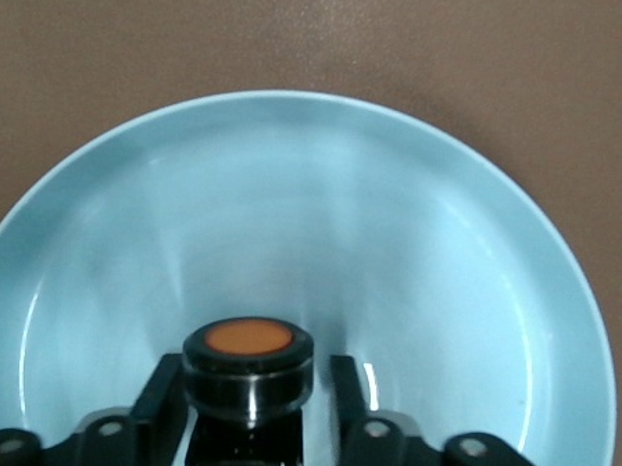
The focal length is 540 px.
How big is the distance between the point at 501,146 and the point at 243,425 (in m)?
0.10

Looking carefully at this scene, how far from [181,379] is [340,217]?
65mm

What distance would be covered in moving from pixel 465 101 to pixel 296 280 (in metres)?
0.07

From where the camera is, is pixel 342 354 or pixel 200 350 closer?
pixel 200 350

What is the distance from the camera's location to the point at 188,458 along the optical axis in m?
0.13

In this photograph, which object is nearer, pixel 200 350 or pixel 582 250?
pixel 200 350

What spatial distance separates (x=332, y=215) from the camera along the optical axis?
0.15 metres

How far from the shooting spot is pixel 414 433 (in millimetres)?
157

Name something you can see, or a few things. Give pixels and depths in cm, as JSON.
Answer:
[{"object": "orange switch", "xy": [247, 418], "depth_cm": 13.0}]

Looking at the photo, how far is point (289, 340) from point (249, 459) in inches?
1.18

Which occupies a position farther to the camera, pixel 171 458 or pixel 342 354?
pixel 342 354

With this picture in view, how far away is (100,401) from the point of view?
164mm

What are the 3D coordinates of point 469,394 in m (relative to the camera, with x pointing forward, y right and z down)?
(0.165, 0.047, 0.048)

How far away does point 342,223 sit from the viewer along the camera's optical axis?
15.5 cm

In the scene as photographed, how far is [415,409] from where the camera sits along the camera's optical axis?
0.17m

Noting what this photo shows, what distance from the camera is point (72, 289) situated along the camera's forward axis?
0.15 metres

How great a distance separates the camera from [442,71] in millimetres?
151

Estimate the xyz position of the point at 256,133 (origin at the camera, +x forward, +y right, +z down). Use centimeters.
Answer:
(14.5, -1.5, -2.7)
